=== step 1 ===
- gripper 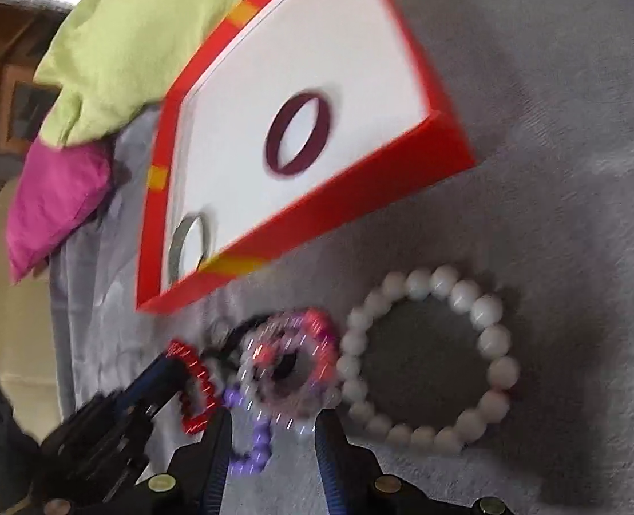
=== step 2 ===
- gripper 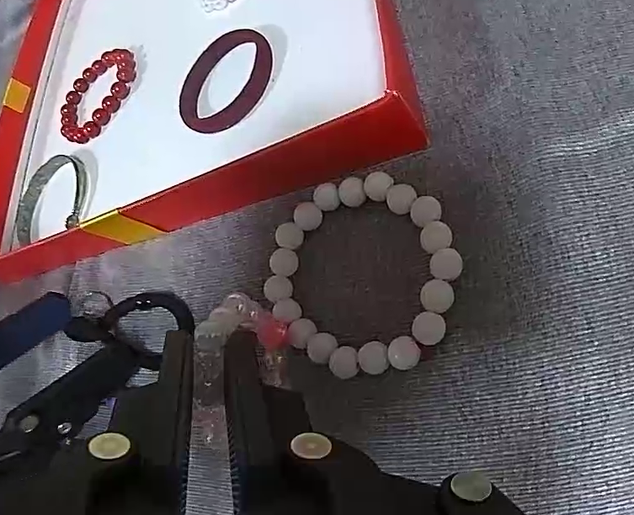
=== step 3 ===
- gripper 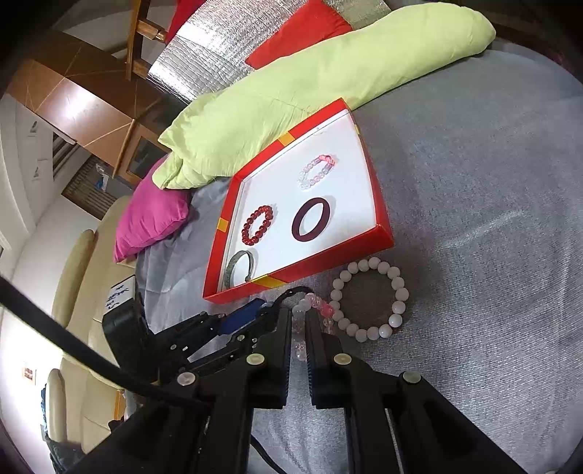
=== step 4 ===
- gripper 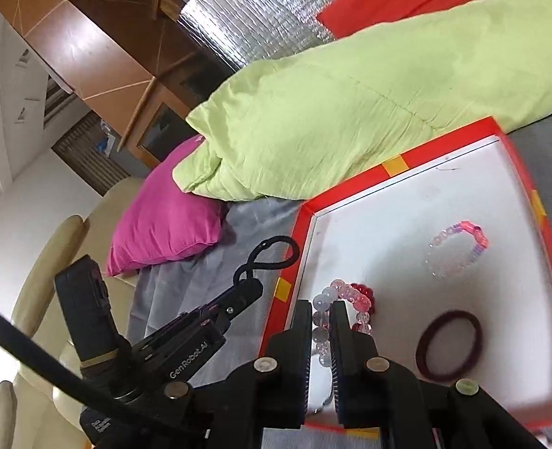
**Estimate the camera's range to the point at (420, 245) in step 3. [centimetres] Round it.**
Roughly 15 cm from the viewpoint.

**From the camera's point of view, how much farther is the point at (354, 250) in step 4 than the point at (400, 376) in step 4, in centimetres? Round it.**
Roughly 23 cm farther from the camera.

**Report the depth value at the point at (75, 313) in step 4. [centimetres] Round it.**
The camera is 14 cm from the point at (75, 313) in step 4.

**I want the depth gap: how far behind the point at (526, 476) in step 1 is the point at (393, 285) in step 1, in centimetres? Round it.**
That's about 5 cm.

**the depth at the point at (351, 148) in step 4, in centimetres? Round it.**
Around 34 cm.

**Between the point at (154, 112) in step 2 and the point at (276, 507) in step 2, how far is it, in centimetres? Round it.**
Around 21 cm, point to point.

